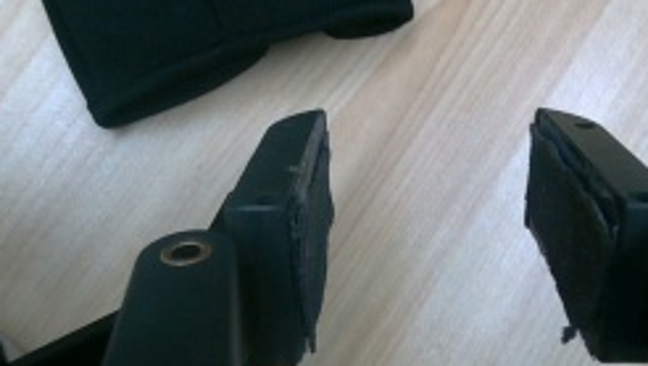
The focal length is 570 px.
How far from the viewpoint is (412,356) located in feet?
0.511

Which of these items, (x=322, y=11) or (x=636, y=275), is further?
(x=322, y=11)

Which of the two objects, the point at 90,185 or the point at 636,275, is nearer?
the point at 636,275

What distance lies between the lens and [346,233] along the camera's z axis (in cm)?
15.9

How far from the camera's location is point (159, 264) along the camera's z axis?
0.076 m

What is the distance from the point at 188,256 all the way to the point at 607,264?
57mm

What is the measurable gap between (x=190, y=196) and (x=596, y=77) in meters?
0.124

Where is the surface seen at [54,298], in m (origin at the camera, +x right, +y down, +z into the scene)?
(-0.069, 0.030, 0.157)

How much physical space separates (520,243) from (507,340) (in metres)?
0.027

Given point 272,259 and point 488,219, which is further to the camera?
point 488,219

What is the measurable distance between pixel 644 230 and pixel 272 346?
0.181 feet

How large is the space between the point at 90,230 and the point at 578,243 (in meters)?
0.124

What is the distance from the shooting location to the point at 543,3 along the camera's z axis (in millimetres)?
167

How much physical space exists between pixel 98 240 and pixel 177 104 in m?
0.042

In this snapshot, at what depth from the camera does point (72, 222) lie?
6.27 inches

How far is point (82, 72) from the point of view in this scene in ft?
0.509

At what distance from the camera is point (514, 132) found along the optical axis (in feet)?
0.534

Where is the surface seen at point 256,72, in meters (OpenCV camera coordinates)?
(-0.018, -0.031, 0.164)

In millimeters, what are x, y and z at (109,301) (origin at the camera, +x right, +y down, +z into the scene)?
(-55, 31, 157)

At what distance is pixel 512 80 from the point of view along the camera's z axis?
0.540ft

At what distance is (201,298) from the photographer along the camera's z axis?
0.228 ft
